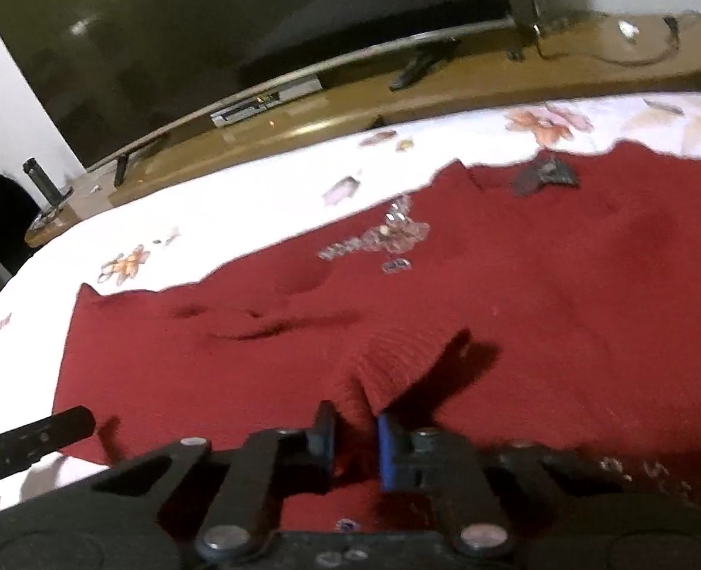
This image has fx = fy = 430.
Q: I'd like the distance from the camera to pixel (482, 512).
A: I'd say 60 millimetres.
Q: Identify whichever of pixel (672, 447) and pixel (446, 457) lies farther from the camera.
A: Pixel (672, 447) is deeper.
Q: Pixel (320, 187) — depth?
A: It's about 339 millimetres away.
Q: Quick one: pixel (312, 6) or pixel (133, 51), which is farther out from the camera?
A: Pixel (133, 51).
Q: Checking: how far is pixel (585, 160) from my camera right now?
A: About 234 millimetres from the camera.
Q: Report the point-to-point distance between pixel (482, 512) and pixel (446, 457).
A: They're about 23 millimetres apart.
